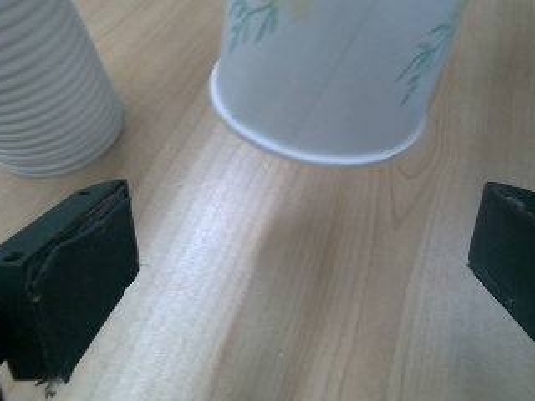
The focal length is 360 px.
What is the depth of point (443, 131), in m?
0.215
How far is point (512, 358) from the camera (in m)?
0.153
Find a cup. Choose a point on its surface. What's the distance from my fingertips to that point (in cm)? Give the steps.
Where the fingertips would meet: pixel (311, 224), depth: about 11.4 cm
Cup: pixel (331, 71), depth: about 8.7 cm
Ahead = object depth - fingertip depth = 8.7 - 11.4 = -2.7 cm
Right of the fingertips: about 0.3 cm
Down from the fingertips: about -3.9 cm
Straight-line distance = sqrt(ahead^2 + right^2 + down^2) = sqrt((-2.7)^2 + 0.3^2 + (-3.9)^2) = 4.8 cm
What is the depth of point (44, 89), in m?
0.150
